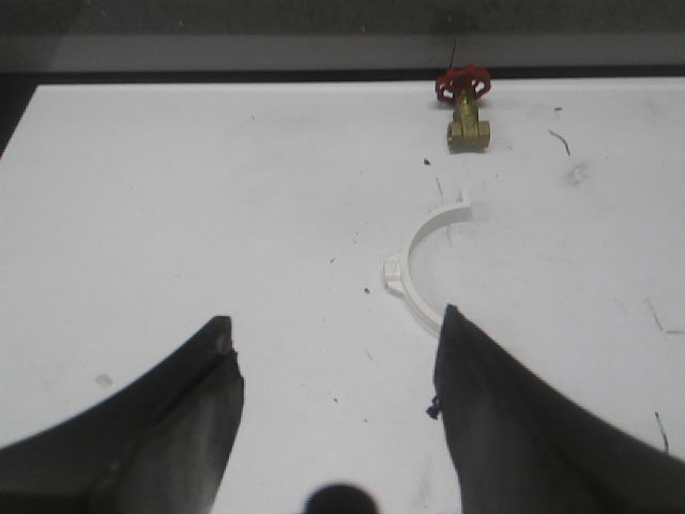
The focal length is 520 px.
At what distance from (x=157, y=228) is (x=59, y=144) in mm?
146

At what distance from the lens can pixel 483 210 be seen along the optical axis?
0.437m

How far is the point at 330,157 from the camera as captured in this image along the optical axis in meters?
0.474

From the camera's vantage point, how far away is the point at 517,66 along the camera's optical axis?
0.533m

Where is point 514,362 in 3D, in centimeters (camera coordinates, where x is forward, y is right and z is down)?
(9.6, 3.1, 2.4)

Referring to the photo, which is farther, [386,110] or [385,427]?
[386,110]

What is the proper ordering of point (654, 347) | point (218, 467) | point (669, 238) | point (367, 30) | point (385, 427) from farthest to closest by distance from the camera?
1. point (367, 30)
2. point (669, 238)
3. point (654, 347)
4. point (385, 427)
5. point (218, 467)

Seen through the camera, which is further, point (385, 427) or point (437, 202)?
point (437, 202)

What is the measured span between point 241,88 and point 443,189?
0.760 ft

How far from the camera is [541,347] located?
368mm

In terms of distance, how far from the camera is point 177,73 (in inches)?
21.39

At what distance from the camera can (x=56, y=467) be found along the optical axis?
0.206 ft

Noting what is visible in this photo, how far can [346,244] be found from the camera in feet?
1.378

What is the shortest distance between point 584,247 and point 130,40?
0.448 metres

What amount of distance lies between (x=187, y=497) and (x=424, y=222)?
0.342 m

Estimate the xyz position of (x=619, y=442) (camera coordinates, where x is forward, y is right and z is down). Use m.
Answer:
(0.071, 0.037, 0.028)

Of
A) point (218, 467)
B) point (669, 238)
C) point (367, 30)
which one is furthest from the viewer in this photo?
point (367, 30)

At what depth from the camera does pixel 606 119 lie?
49.5 cm

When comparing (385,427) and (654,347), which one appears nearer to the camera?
(385,427)

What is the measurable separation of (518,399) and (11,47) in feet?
1.940

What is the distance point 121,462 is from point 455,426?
0.226 ft

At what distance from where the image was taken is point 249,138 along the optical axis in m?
0.489

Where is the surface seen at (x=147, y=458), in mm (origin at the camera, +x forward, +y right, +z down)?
(71, -26, 30)
